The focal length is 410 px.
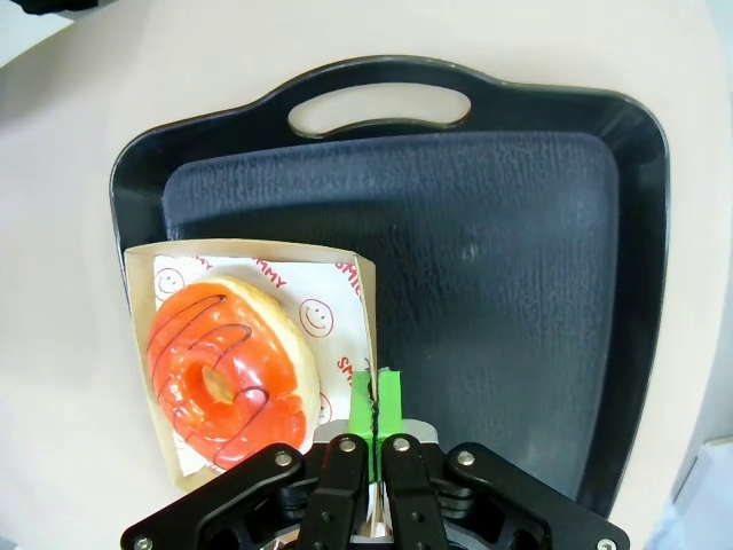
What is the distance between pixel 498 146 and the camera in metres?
0.189

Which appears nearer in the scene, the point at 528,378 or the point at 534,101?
the point at 534,101

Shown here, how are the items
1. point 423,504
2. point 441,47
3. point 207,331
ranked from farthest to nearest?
point 441,47 > point 207,331 > point 423,504

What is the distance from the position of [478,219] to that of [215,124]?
0.136 meters

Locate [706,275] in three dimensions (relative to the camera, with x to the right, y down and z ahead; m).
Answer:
(0.214, -0.005, 0.200)

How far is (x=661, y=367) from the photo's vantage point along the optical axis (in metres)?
0.219

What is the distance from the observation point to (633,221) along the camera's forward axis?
0.186 m

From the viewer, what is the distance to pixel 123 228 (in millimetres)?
193

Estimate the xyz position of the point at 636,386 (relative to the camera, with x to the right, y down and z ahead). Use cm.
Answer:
(15.4, 5.9, 19.8)

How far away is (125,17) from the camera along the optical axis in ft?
0.605

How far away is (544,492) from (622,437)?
182 millimetres

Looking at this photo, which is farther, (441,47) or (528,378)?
(528,378)

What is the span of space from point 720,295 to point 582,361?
0.378 feet

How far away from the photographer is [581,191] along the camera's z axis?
0.192 meters

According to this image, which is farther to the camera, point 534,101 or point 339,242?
point 339,242

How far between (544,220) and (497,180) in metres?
0.032

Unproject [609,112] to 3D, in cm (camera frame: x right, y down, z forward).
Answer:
(11.6, -8.2, 16.4)

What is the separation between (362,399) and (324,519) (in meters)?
0.055

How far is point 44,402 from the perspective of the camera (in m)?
0.272

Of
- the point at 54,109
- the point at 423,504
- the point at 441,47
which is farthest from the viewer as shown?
the point at 54,109

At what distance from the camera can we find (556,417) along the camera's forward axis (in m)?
0.228

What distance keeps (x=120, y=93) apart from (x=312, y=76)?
13.4cm

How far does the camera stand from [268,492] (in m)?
0.089
